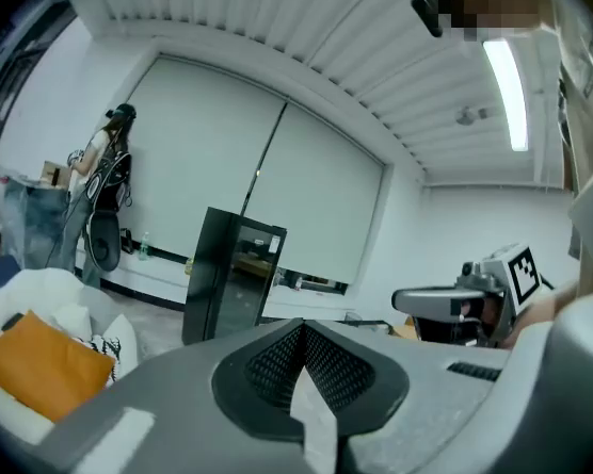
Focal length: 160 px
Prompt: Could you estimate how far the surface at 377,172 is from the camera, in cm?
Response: approximately 228 centimetres

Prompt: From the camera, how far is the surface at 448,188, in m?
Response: approximately 2.15 metres

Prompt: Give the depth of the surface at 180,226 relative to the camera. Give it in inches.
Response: approximately 56 inches

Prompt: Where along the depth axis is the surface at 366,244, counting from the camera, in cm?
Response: approximately 228 centimetres

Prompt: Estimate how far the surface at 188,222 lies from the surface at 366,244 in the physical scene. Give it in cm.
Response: approximately 229 centimetres

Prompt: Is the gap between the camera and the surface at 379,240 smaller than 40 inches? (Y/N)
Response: N

